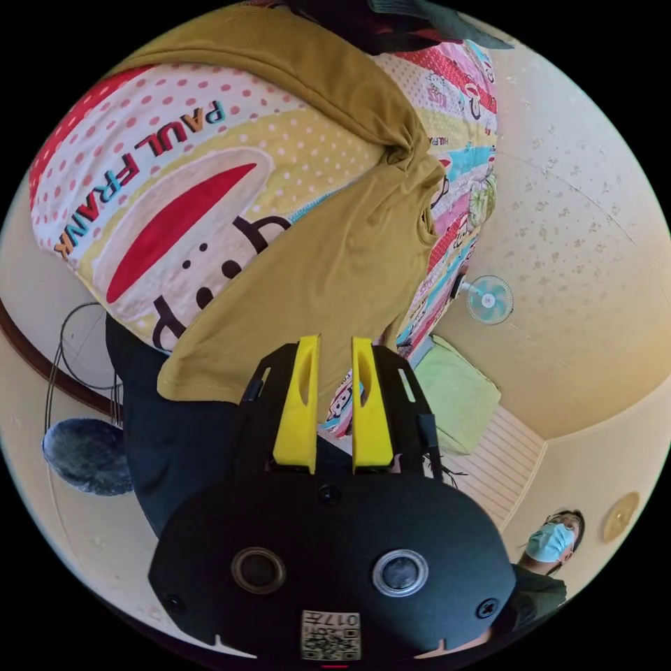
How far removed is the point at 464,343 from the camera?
1.774 metres

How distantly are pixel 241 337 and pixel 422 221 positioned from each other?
1.567 feet

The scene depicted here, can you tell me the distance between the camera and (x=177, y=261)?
0.411 ft

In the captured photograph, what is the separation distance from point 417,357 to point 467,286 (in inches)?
36.44

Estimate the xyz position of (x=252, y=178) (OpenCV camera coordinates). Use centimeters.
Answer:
(-8.1, -15.3, 13.5)

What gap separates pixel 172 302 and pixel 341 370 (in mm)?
421

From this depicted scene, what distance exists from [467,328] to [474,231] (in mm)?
995

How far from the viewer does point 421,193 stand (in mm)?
329

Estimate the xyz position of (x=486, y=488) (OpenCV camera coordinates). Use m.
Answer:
(1.591, 1.571, 1.393)

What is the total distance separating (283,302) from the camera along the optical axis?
0.829ft

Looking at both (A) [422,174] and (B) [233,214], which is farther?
(A) [422,174]

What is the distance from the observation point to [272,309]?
0.243m

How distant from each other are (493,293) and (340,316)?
49.05 inches

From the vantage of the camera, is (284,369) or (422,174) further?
(422,174)

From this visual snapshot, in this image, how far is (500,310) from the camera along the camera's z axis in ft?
3.394

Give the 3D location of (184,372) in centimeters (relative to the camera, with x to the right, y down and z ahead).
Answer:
(-16.8, 3.2, 17.4)

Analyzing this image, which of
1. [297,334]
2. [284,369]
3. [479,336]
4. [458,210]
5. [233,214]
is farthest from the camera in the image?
[479,336]

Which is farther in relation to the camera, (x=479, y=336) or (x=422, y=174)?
(x=479, y=336)

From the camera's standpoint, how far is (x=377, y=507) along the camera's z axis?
4.3cm

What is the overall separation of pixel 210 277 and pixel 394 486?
20.6 centimetres

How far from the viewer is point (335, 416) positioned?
0.768m

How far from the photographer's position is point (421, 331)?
1055 millimetres

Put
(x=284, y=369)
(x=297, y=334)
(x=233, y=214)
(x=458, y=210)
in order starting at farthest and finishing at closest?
1. (x=458, y=210)
2. (x=297, y=334)
3. (x=233, y=214)
4. (x=284, y=369)
